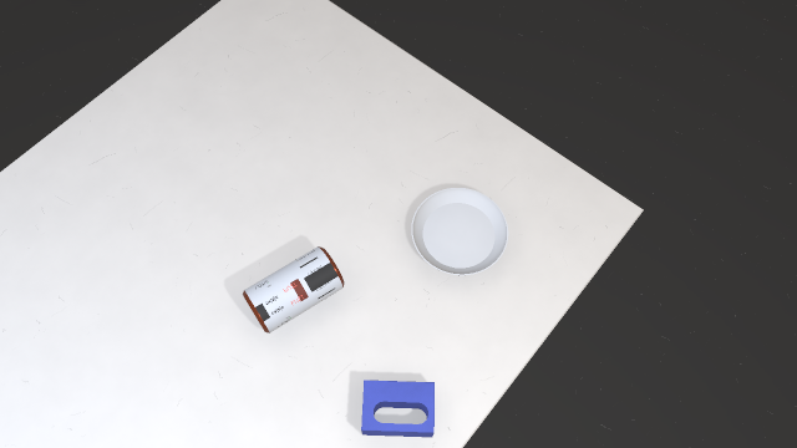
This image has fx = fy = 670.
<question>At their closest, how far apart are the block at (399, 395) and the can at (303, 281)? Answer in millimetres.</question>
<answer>123 mm</answer>
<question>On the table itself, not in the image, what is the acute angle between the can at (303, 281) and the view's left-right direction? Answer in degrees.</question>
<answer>34 deg</answer>
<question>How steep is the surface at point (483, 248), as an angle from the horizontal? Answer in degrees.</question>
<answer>1 deg</answer>
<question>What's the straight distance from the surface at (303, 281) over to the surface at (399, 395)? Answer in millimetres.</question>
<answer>189 mm</answer>
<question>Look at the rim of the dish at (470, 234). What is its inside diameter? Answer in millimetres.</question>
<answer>134 mm</answer>
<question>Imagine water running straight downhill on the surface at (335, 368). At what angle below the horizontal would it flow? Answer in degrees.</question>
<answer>0 deg</answer>
